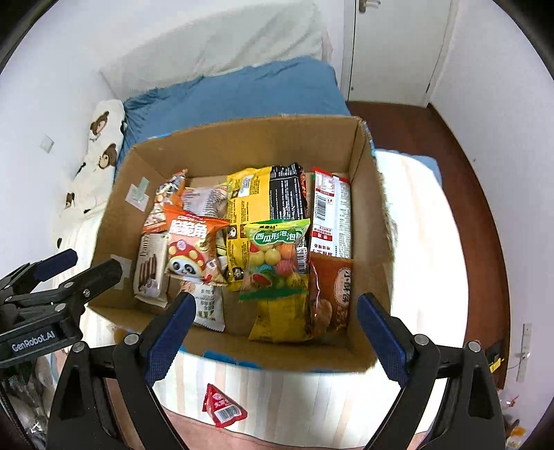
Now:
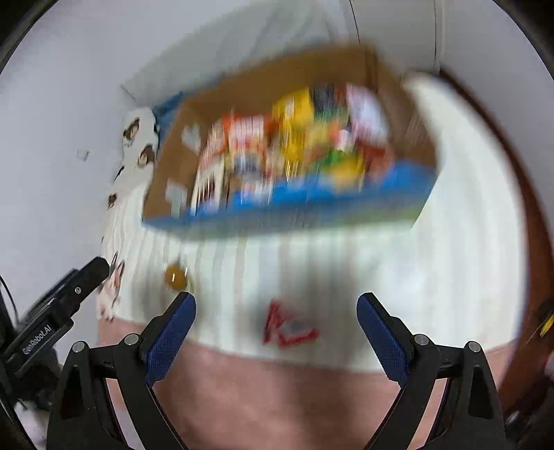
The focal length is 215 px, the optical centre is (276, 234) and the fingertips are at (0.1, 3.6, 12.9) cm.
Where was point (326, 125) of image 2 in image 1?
[280, 233]
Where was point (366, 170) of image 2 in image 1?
[312, 302]
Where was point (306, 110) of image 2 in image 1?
[263, 201]
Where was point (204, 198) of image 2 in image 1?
[146, 283]
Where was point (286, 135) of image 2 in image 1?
[234, 229]
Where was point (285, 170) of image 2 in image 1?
[227, 278]
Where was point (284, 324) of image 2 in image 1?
[217, 408]
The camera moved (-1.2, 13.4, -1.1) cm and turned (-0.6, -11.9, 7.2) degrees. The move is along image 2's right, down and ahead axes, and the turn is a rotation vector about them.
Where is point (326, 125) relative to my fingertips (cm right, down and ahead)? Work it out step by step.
In image 1: (280, 233)
Lens distortion: too large to triangulate
Depth ≈ 24.5 cm
Right of the camera ≈ 6.4 cm
Down from the camera ≈ -14.0 cm
Offset = (right, down, depth) − fingertips = (6.4, -14.0, 24.5) − (0.1, 3.6, 12.9) = (6.3, -17.6, 11.6) cm
Between the fingers? no
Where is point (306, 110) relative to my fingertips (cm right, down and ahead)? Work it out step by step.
In image 1: (263, 201)
Lens distortion: too large to triangulate
Depth ≈ 26.9 cm
Right of the camera ≈ 4.3 cm
Down from the camera ≈ -17.8 cm
Offset = (right, down, depth) − fingertips = (4.3, -17.8, 26.9) − (0.1, 3.6, 12.9) = (4.2, -21.4, 14.0) cm
Between the fingers? no
